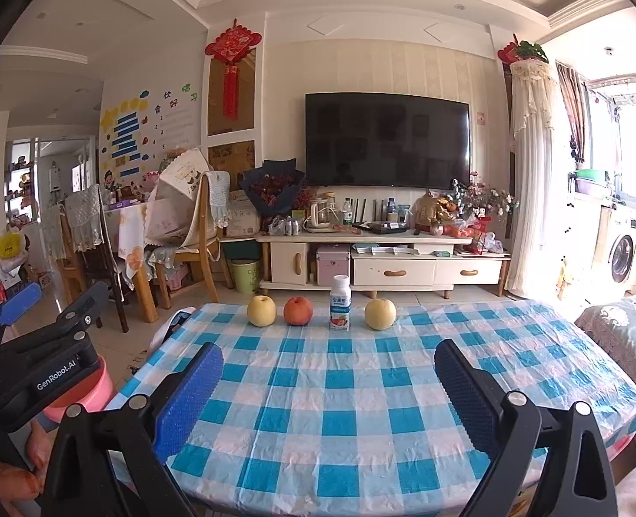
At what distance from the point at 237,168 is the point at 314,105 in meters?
0.759

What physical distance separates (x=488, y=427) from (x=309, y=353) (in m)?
0.545

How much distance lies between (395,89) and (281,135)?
3.073 feet

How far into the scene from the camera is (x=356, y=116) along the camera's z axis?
1.716 m

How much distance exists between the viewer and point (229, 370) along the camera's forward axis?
509mm

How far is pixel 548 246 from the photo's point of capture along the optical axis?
1.386 metres

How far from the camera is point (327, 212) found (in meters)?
1.844

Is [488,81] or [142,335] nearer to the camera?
[142,335]

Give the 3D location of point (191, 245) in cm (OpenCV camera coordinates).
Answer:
(-84.0, -9.1, 163.8)

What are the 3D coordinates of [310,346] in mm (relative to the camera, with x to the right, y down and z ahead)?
(-19, 203, 601)

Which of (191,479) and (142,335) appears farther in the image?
(142,335)

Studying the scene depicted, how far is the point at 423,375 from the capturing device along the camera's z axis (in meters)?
0.471

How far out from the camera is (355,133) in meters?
1.754

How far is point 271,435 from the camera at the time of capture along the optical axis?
1.159 feet

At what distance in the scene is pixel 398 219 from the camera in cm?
187.9

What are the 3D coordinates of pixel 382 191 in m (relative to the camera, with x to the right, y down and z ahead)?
(0.476, -0.502, 1.906)

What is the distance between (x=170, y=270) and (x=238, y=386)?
1663 millimetres

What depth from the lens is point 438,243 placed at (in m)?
1.678

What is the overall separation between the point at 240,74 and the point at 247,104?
0.297 metres

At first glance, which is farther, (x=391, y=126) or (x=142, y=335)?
(x=391, y=126)

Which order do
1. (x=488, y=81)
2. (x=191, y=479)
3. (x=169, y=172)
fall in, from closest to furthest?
(x=191, y=479), (x=169, y=172), (x=488, y=81)

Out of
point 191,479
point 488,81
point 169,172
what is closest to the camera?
point 191,479

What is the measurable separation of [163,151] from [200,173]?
2.983 feet
